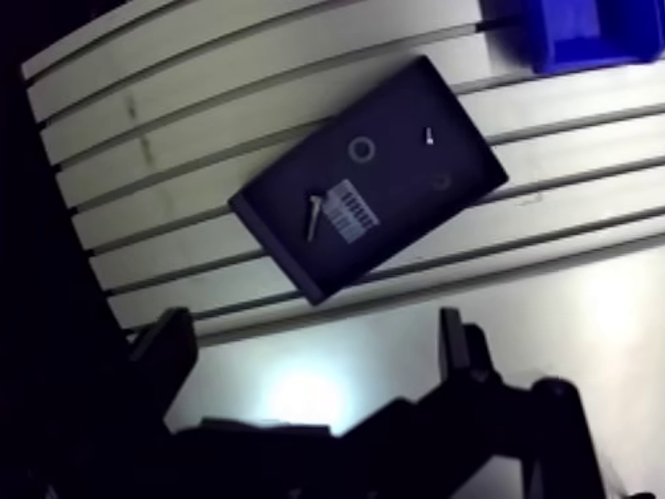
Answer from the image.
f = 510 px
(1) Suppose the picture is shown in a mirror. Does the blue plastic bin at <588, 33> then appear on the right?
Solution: No
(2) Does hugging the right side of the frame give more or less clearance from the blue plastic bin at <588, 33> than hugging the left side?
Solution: Less
